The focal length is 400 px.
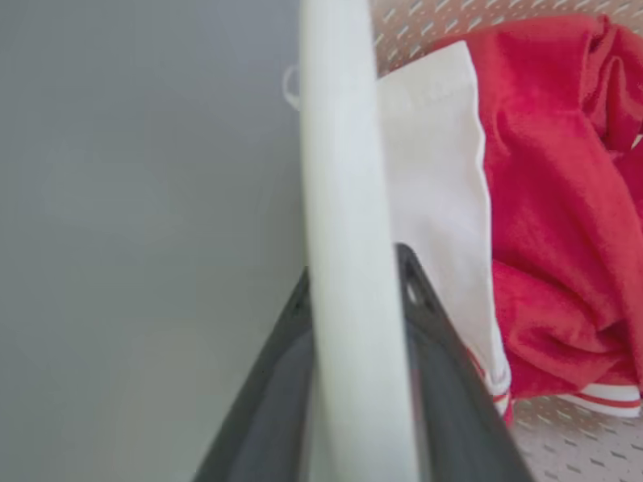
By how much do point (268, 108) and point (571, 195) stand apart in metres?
0.203

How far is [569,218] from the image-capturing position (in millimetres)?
115

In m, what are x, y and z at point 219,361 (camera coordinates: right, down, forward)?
(-0.064, 0.076, 0.254)

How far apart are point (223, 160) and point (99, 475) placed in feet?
0.680

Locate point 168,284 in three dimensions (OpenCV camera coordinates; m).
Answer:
(-0.095, 0.027, 0.252)

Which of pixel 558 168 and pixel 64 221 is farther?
pixel 64 221

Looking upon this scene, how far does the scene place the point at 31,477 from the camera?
237mm

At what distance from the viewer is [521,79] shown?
0.121 metres

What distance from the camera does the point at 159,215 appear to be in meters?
0.251

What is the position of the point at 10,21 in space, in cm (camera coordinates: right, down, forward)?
(-18.2, -12.9, 23.1)

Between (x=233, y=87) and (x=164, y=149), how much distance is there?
0.197ft

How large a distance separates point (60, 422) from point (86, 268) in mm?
94

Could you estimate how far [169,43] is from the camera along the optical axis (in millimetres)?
250

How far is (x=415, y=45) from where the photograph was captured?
17.5 centimetres

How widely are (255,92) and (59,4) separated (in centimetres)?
12.4

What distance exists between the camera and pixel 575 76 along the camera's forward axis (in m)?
0.119

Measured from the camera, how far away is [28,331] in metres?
0.237

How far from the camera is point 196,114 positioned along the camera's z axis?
0.255m

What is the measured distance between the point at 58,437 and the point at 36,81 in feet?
0.696
